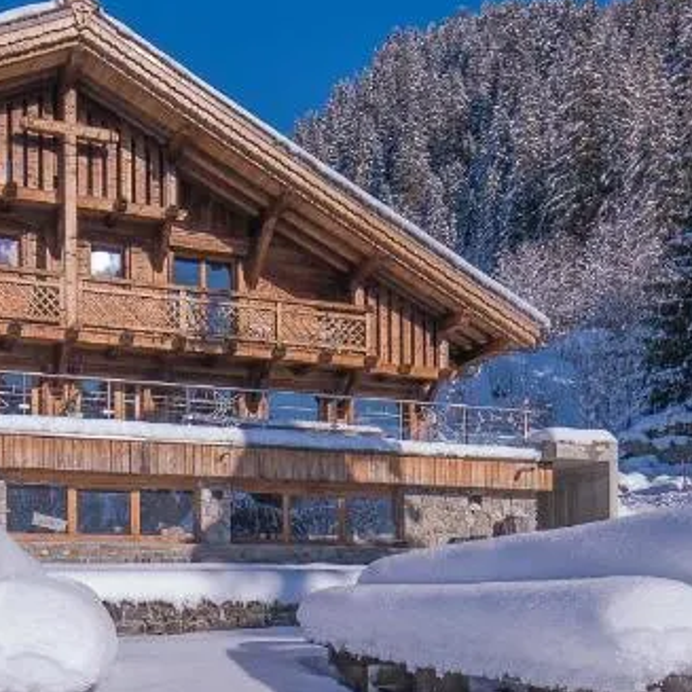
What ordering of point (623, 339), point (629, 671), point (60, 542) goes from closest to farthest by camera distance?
point (629, 671)
point (60, 542)
point (623, 339)

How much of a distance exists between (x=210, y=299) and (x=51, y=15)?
5.58 metres

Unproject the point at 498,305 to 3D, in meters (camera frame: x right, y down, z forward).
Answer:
(2.94, -0.76, 19.05)

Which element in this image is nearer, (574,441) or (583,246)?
(574,441)

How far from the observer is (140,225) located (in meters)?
18.0

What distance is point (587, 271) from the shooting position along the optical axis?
44.4 meters

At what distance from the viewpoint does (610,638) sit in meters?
4.98

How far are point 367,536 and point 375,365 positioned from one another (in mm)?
3913

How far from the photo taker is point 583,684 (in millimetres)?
5097

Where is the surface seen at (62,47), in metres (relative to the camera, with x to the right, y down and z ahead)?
(-4.94, -5.19, 16.38)

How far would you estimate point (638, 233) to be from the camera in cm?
4469

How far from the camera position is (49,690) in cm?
441

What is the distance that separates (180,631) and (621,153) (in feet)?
147

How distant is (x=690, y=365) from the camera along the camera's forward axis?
29.7 m

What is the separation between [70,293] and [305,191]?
187 inches

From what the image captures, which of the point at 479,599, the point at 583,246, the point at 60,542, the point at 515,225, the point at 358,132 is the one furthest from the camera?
the point at 358,132

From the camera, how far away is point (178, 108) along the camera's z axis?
17040mm

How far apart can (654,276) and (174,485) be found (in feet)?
82.9

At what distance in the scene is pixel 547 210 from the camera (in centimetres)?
5411

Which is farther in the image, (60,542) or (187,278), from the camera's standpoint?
(187,278)

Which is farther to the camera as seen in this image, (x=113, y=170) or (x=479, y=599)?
(x=113, y=170)

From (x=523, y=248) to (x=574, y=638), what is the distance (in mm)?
47114

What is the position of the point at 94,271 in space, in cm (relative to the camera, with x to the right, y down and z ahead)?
(-474, -140, 1751)
